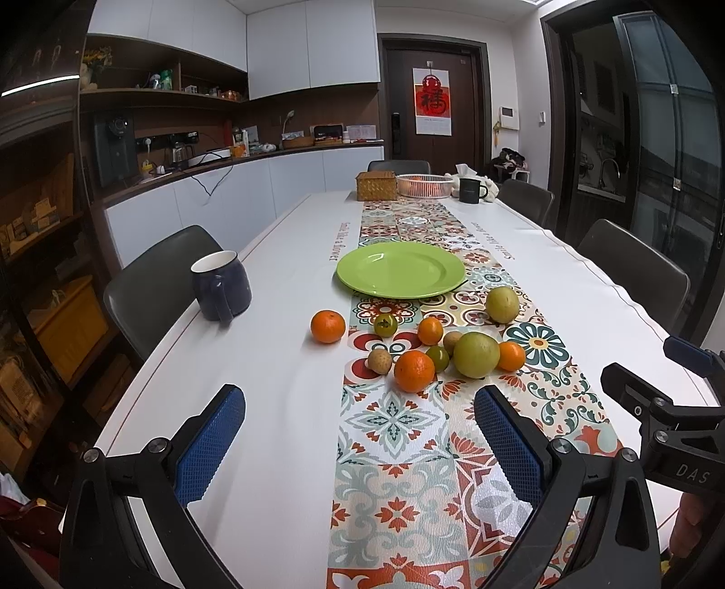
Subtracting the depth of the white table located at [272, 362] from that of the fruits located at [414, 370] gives -2.5 inches.
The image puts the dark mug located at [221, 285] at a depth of 13.5 inches.
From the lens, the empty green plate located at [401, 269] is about 19.1 inches away.
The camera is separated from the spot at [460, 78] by 69.3 inches.
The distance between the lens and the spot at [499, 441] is 3.3 inches.
